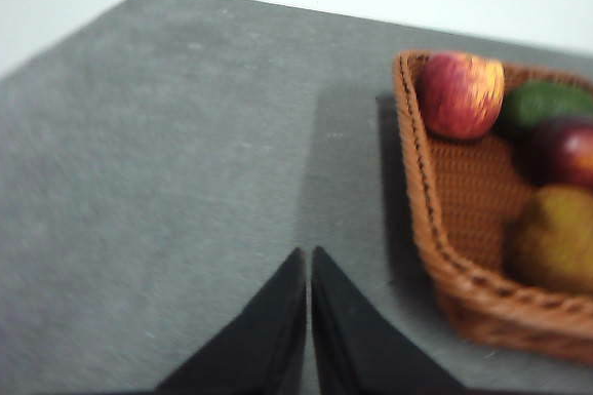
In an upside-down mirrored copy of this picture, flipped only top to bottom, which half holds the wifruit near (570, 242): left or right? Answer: right
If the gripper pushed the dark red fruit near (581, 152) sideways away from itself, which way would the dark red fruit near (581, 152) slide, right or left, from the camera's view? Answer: right
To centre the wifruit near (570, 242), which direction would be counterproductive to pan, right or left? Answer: left
